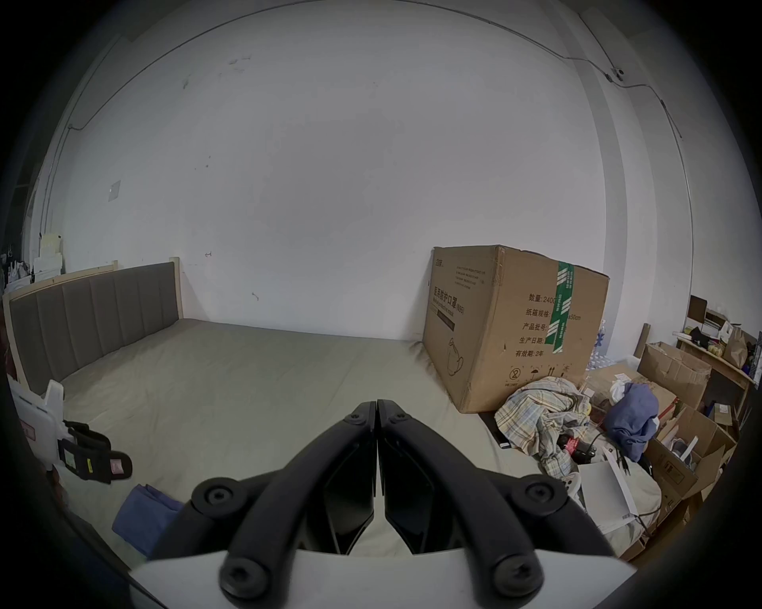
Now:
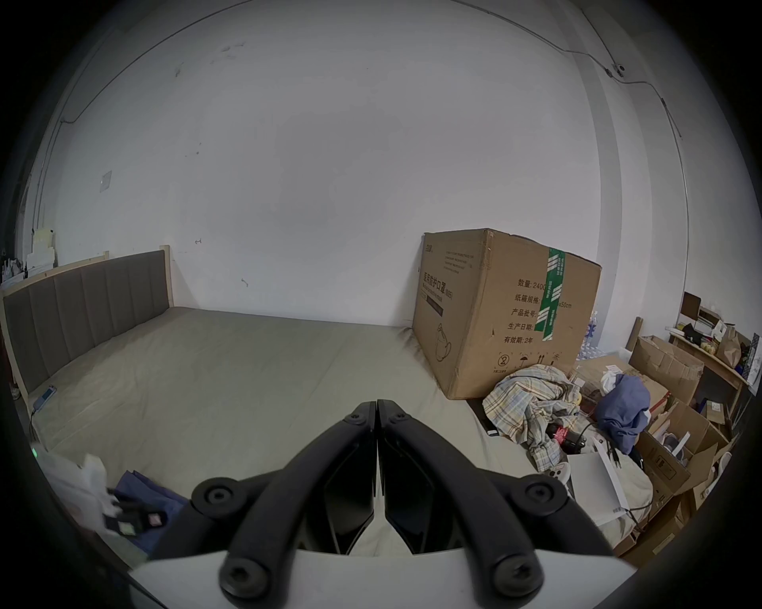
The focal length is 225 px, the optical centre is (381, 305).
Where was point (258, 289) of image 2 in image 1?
[269, 302]
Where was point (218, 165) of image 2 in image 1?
[228, 179]
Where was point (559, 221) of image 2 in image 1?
[566, 231]
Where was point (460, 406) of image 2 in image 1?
[473, 420]
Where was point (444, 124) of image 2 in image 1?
[451, 138]
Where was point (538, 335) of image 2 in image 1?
[549, 348]
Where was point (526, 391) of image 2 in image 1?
[537, 403]
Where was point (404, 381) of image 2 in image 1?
[416, 395]
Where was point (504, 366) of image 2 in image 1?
[516, 379]
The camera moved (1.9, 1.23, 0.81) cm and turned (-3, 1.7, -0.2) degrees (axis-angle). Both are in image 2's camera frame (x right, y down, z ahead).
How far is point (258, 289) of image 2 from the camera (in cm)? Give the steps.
Same point in image 1: (269, 302)
Lens distortion: too large to triangulate
Depth: about 108.1 cm
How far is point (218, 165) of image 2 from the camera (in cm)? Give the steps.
Same point in image 1: (228, 179)
Lens distortion: too large to triangulate
Depth: about 86.6 cm
